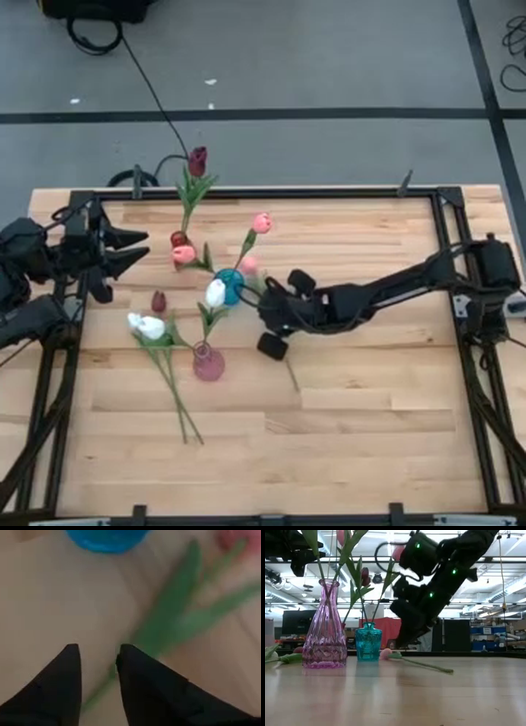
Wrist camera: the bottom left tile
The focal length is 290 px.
**If I'm looking through this camera, how far away is the spot at pixel column 217, row 720? In centimetres, please. No need to be exact. Number only.**
6

**If I drew a straight line from the spot at pixel column 191, row 678 to the spot at pixel column 23, row 588, how long would it be? In centimetres, please. No need to be exact. Number only.**
10

**From where this photo was taken, how far away is the spot at pixel column 185, row 608? In centimetres, please. No need to be exact. Number only.**
17

**Need depth of the spot at pixel column 191, row 678 from the camera. In centimetres, please. No need to be exact. Number only.**
16

